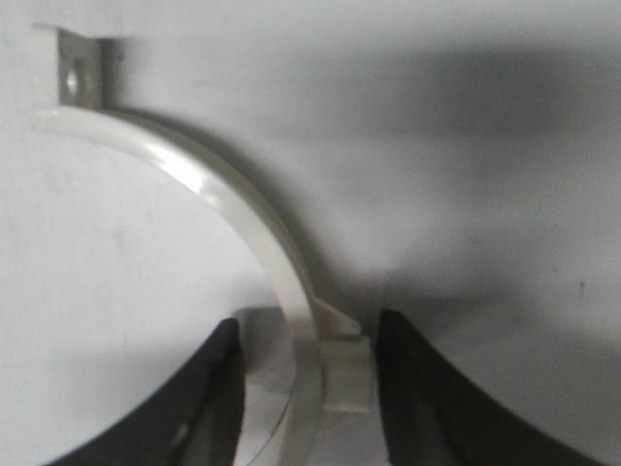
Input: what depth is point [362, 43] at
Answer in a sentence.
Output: The z-distance from the camera to point [362, 43] is 117 mm.
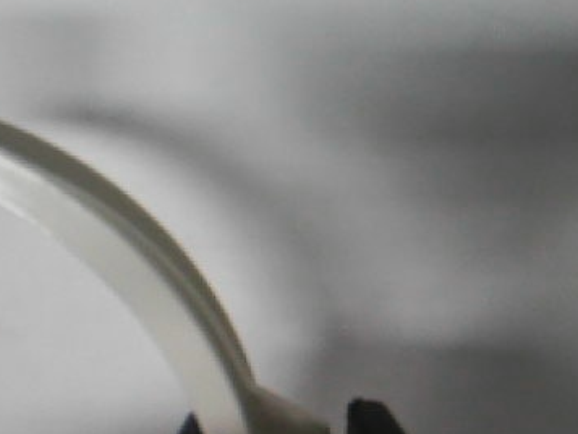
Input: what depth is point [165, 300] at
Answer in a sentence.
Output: The z-distance from the camera to point [165, 300] is 95 mm.
